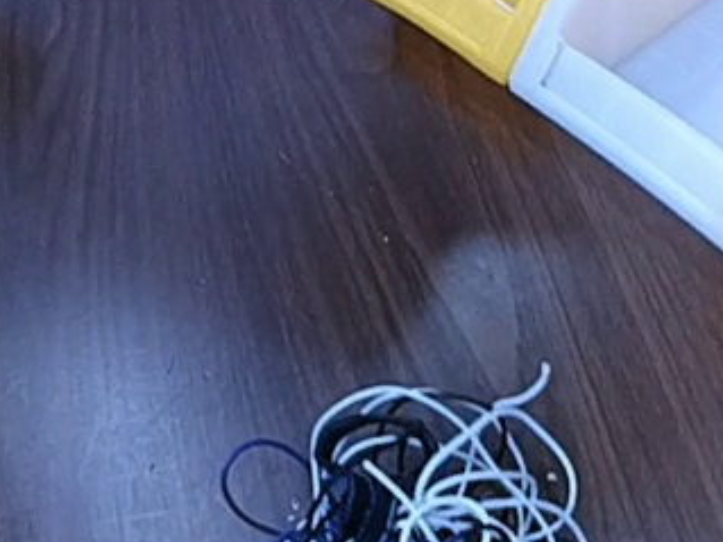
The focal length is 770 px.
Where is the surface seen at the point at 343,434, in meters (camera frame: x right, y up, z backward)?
(-0.006, -0.051, -0.236)

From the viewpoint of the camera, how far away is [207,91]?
38.1cm

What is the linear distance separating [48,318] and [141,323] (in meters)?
0.050

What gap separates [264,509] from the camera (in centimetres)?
26.4

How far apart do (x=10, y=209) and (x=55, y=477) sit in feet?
0.497

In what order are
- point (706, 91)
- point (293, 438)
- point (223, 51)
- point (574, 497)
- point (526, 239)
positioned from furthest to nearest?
1. point (223, 51)
2. point (706, 91)
3. point (526, 239)
4. point (293, 438)
5. point (574, 497)

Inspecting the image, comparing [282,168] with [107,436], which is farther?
[282,168]

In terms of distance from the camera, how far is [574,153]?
0.318 meters

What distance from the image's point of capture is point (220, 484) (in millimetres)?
271

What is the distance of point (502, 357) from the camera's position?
0.276m

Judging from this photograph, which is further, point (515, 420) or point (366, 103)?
point (366, 103)

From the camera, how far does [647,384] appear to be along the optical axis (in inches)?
10.20

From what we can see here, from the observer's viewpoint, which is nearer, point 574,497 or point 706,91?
point 574,497

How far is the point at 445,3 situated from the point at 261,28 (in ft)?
0.380

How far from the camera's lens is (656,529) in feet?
0.761

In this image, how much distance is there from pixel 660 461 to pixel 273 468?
0.451ft

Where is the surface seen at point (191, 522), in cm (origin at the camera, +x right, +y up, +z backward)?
(-6.3, -9.0, -26.6)

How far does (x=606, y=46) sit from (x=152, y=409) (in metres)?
0.243

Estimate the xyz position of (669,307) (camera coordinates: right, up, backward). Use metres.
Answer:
(0.115, -0.012, -0.273)

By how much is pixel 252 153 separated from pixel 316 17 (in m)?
0.095

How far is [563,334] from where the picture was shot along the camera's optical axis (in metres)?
0.276

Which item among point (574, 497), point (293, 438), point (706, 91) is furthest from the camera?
point (706, 91)

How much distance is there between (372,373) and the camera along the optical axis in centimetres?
28.3
